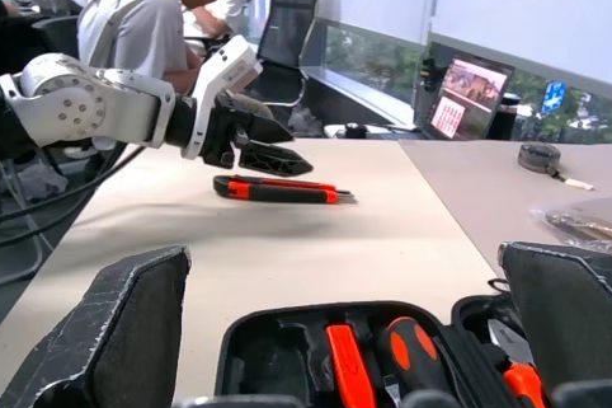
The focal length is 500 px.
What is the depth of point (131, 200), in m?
0.53
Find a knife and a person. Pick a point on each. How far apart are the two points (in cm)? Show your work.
Knife: at (281, 191), depth ≈ 54.1 cm
Person: at (165, 8), depth ≈ 103.8 cm
Gap in the image plane ≈ 51.6 cm
Depth gap = 103.8 − 54.1 = 49.7 cm
Total distance = √(gap in the image plane² + depth gap²) = √(51.6² + 49.7²) = 71.6 cm
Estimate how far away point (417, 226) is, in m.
0.53
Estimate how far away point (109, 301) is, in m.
0.07
